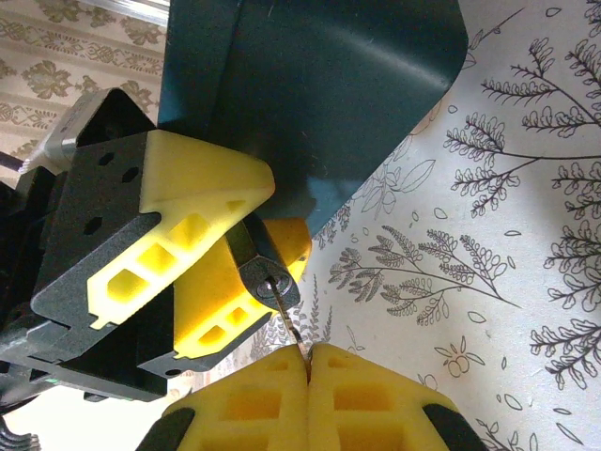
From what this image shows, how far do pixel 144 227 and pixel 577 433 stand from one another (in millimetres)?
113

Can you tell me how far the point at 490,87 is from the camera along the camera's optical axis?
114 mm

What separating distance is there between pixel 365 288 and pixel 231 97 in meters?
0.10

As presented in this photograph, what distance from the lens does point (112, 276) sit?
0.10m

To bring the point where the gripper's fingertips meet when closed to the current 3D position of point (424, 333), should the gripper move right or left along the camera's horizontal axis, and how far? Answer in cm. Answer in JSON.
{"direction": "right", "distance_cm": 4.2}

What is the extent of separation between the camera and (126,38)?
0.69 meters

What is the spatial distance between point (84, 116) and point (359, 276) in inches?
5.61

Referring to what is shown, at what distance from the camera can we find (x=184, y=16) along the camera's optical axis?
83 millimetres

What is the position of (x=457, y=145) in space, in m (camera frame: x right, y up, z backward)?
(0.053, 0.027, -0.124)

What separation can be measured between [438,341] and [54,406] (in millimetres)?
719

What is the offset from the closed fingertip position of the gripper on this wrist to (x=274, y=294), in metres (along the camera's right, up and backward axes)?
(-0.010, 0.015, -0.017)

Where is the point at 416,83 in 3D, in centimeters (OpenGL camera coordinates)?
(3.0, 3.7, -9.5)

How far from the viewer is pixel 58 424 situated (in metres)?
0.61

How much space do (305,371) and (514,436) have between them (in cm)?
6.3

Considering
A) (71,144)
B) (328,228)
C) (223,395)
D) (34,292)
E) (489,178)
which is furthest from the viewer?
(328,228)

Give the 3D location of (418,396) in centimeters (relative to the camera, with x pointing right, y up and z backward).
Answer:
(2.1, -3.1, -6.6)

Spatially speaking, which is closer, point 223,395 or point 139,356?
point 223,395

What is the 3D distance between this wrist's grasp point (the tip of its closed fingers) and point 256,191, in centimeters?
5.0

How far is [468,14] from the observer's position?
126 millimetres

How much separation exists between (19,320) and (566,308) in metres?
0.14

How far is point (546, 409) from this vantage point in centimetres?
8.8

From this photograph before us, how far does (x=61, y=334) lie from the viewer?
0.321ft

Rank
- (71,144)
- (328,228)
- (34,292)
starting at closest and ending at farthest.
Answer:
(34,292) → (71,144) → (328,228)

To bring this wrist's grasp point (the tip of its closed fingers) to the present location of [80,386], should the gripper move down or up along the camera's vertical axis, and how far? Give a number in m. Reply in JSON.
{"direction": "down", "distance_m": 0.018}

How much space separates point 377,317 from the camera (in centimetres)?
15.6

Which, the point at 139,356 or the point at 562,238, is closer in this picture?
the point at 562,238
